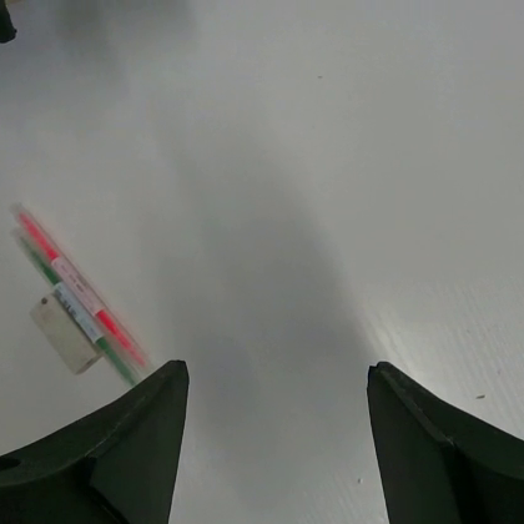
Poking the pen @ (66, 271) so it moves away from the image's vertical centre line: left or right side?
Right
Which vertical line of a 3x3 composition grid lies closer to the small beige eraser @ (60, 329): right or left?
Left
If a wipe transition reveals the image starting from the left edge, is the gripper revealed after or before the pen @ (66, 271)?
After
After a vertical cut through the gripper's center, which piece, right or left, should I keep to get rid of the small beige eraser @ (60, 329)?
Right
